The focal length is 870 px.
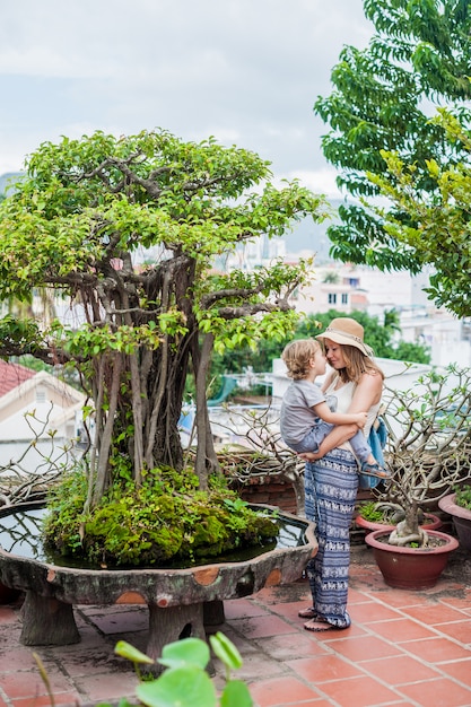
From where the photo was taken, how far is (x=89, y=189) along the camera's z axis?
4.22 m

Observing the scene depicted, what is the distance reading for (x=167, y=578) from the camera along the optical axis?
3445mm

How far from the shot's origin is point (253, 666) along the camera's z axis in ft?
12.3

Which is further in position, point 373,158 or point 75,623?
point 373,158

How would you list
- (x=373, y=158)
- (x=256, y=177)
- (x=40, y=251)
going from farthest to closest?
(x=373, y=158), (x=256, y=177), (x=40, y=251)

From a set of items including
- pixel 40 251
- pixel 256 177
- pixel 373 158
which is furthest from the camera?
pixel 373 158

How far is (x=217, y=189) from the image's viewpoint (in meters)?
4.33

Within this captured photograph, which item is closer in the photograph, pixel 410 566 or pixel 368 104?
pixel 410 566

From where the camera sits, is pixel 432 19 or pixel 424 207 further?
pixel 432 19

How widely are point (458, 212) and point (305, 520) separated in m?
1.90

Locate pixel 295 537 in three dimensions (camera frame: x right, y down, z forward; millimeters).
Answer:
(286, 876, 4160)

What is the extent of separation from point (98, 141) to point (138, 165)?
0.26m

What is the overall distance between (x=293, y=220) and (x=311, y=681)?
2.13m

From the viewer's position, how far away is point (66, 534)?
392 cm

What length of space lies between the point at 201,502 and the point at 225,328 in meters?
0.82

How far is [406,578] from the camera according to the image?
193 inches

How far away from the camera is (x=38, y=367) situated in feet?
141

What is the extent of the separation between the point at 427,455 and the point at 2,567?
10.3 feet

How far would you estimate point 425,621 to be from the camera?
4.40 meters

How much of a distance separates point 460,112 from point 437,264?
2.15 metres

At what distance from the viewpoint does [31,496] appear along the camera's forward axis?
4.79 meters

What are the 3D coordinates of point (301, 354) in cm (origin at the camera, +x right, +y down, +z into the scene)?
(30, 0, 398)

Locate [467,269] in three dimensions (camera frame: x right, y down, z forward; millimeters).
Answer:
(1291, -469, 4859)
